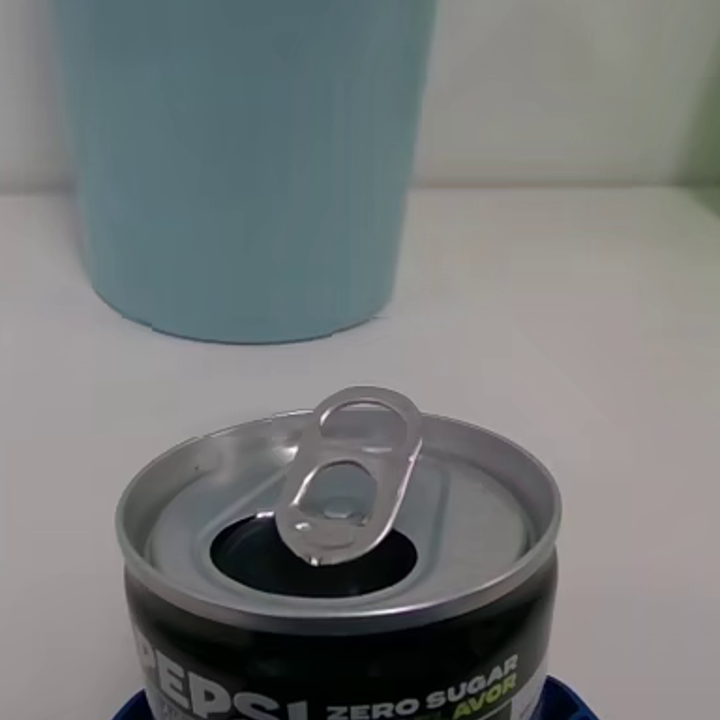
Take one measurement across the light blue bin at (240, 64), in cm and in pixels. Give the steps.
Physical span ≈ 13.9 cm
Edge pixels: (60, 90), (422, 90)
Span in the image = 422 - 60 = 362 px
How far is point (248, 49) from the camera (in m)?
0.24
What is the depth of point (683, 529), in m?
0.24
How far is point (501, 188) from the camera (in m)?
0.50
